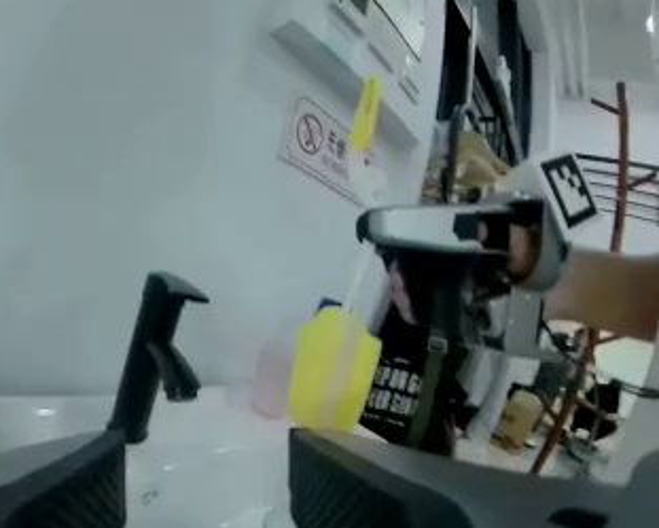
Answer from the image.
Q1. When you look at this picture and think about how far things are from the camera, which would you say is nearer, the spot at pixel (348, 225) or the spot at pixel (189, 410)? Use a full sentence.
A1. Of the spot at pixel (348, 225) and the spot at pixel (189, 410), the one in front from the camera's view is the spot at pixel (189, 410).

Q2. When you look at this picture and think about how far things are from the camera, which would you say is nearer, the spot at pixel (401, 418) or the spot at pixel (128, 83)? Use a full sentence.
A2. Of the spot at pixel (401, 418) and the spot at pixel (128, 83), the one in front from the camera's view is the spot at pixel (128, 83).

Q3. When you look at this picture and think about how far things are from the camera, which would you say is nearer, the spot at pixel (210, 336) or the spot at pixel (164, 215)? Use a full sentence.
A3. Of the spot at pixel (210, 336) and the spot at pixel (164, 215), the one in front from the camera's view is the spot at pixel (164, 215).

Q4. Now find how far the spot at pixel (348, 225) is from the spot at pixel (210, 336). Use a full sentence.
A4. The distance from the spot at pixel (210, 336) to the spot at pixel (348, 225) is 34.9 centimetres.

